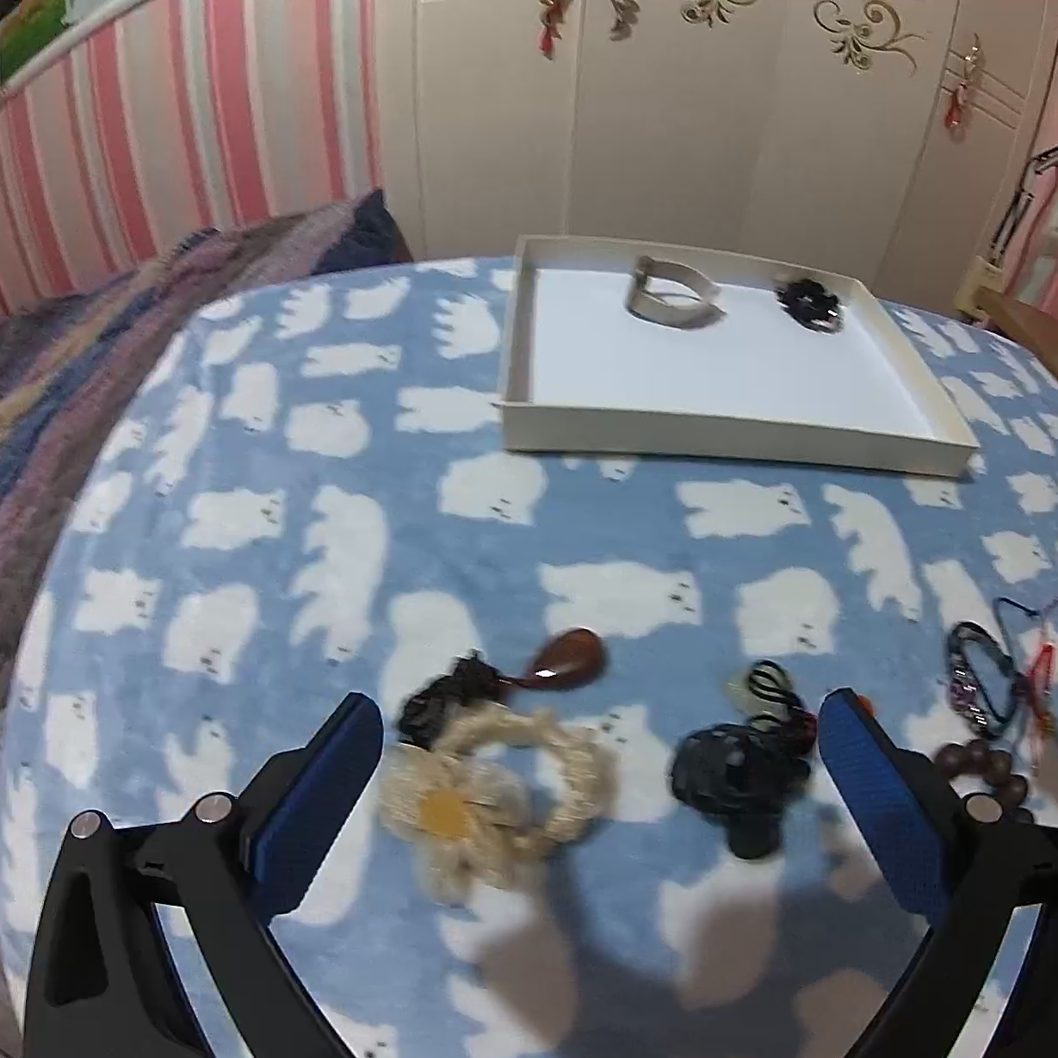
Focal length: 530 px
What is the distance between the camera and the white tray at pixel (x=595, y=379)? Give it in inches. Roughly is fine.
13 inches
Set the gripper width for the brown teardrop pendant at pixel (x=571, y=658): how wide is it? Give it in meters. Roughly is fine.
0.02 meters
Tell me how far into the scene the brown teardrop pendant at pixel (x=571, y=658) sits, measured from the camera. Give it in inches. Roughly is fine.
9 inches
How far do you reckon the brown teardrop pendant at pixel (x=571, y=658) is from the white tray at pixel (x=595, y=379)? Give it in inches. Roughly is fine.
8 inches
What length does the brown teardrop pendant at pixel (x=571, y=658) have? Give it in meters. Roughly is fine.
0.04 meters
